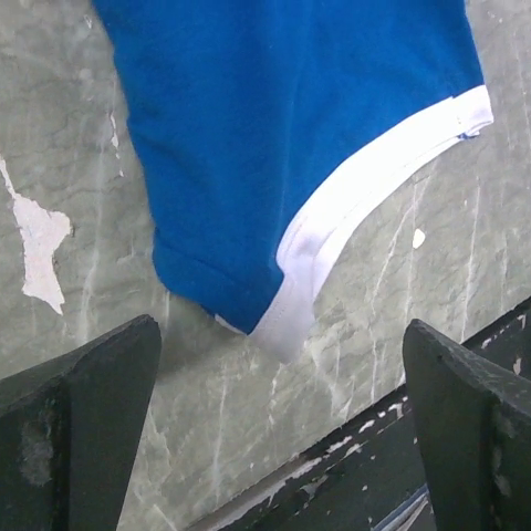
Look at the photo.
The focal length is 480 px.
gap fingertips the blue cloth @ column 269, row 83: 3 inches
